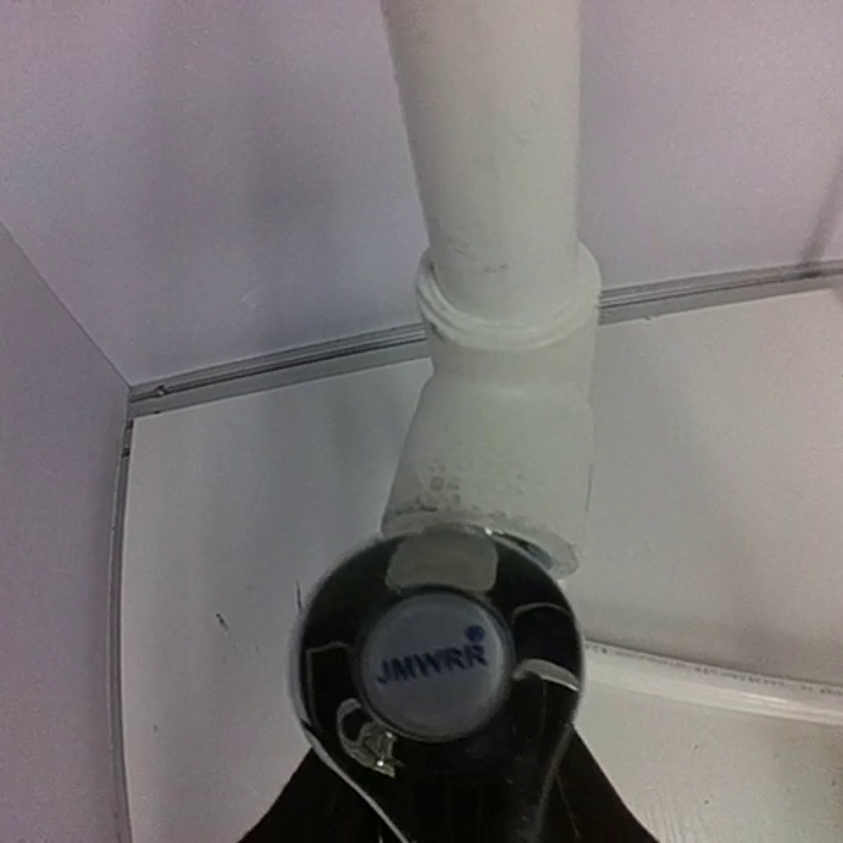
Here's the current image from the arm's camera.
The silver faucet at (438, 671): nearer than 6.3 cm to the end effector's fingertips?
yes
